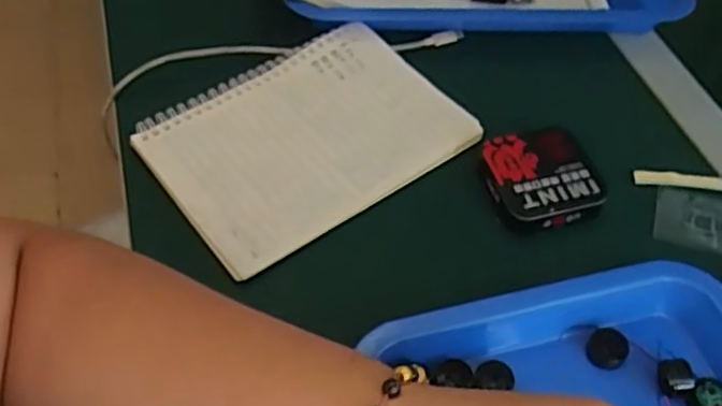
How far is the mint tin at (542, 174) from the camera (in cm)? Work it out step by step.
Opposite edges: (489, 193), (593, 167)
True span ≈ 7.1 cm
Apparent span = √((593 - 489)² + (193 - 167)²) = 107 px
Focal length ≈ 720 px
Distance = focal length · true span / apparent span = 720 · 7.1 / 107 = 47.8 cm
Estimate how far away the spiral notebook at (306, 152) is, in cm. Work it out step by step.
Opposite edges: (180, 210), (417, 70)
True span ≈ 19.0 cm
Apparent span = √((417 - 180)² + (210 - 70)²) = 275 px
Distance = focal length · true span / apparent span = 720 · 19.0 / 275 = 49.7 cm
